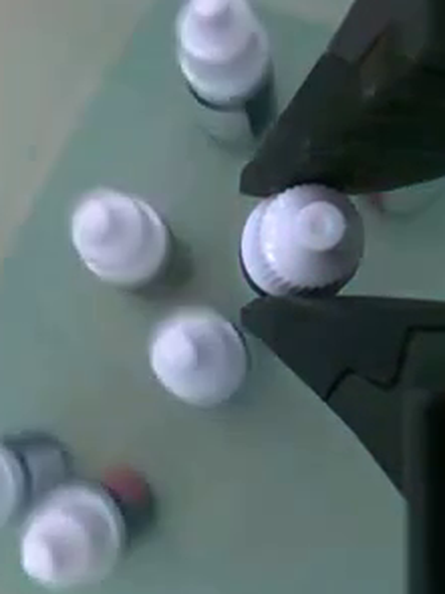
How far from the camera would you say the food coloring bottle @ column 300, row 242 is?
9.1 cm
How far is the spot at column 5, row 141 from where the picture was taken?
18.0 cm
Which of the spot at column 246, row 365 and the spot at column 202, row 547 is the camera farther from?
the spot at column 202, row 547
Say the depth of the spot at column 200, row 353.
12.3 cm
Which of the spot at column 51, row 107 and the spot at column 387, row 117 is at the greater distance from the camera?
the spot at column 51, row 107
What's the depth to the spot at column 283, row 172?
8.8 cm
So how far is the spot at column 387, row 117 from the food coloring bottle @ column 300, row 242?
2.4 cm
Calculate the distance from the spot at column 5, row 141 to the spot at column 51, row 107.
1.6 cm
